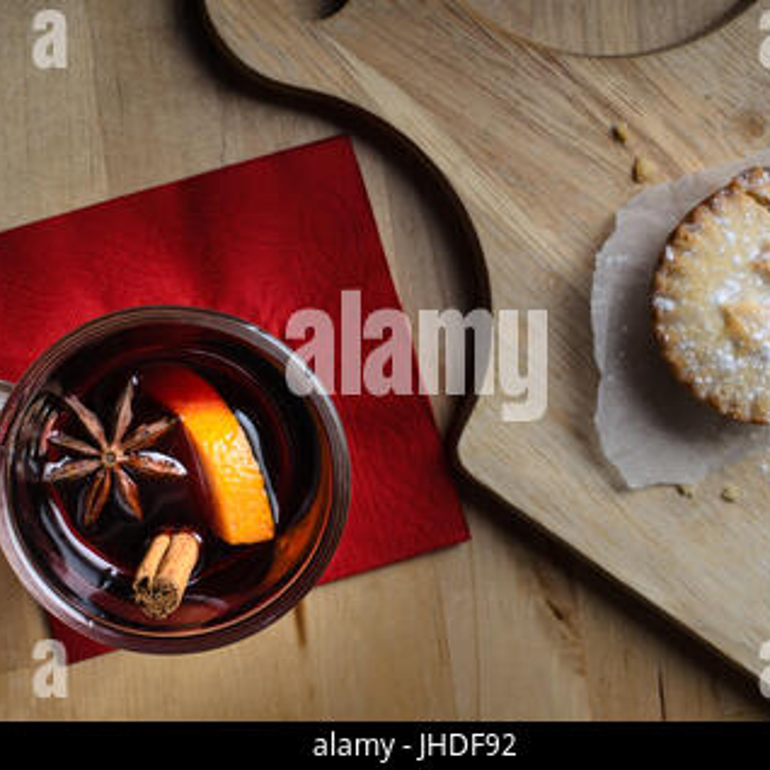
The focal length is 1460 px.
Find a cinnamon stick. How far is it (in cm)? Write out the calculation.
Pixel: (165, 572)
Edges: (146, 613), (182, 533)
Span in pixels = sqrt((182 - 146)^2 + (613 - 533)^2) = 88 px
Physical span ≈ 2.1 cm
Distance from the camera = focal length * physical span / span in pixels = 1460 * 2.1 / 88 = 34.8 cm
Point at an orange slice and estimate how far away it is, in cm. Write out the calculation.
Pixel: (216, 454)
Edges: (170, 366), (262, 541)
Span in pixels = sqrt((262 - 170)^2 + (541 - 366)^2) = 198 px
Physical span ≈ 5.1 cm
Distance from the camera = focal length * physical span / span in pixels = 1460 * 5.1 / 198 = 37.6 cm
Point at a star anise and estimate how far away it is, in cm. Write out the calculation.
Pixel: (112, 456)
Edges: (52, 483), (175, 422)
Span in pixels = sqrt((175 - 52)^2 + (483 - 422)^2) = 137 px
Physical span ≈ 3.5 cm
Distance from the camera = focal length * physical span / span in pixels = 1460 * 3.5 / 137 = 37.3 cm
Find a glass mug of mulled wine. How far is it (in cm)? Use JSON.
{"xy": [156, 473], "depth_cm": 37.6}
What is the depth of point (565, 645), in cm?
43.4
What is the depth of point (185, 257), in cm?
41.8
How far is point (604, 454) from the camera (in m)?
0.420
